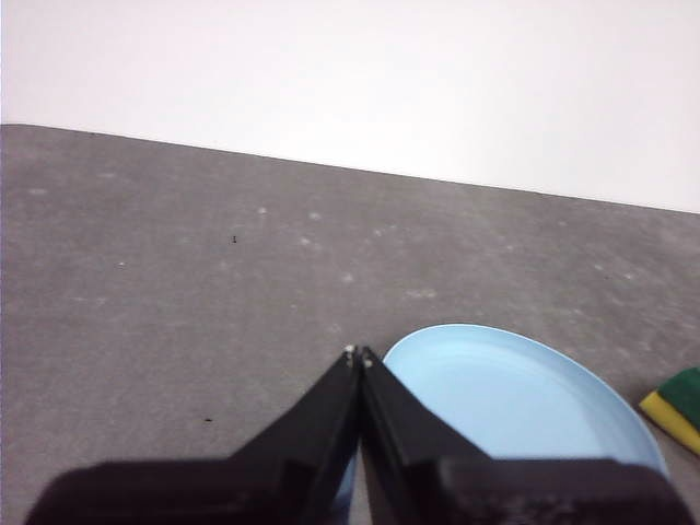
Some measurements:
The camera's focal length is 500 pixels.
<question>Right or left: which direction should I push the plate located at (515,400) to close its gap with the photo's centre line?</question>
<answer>left</answer>
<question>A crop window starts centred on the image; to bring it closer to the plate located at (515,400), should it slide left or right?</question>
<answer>right</answer>
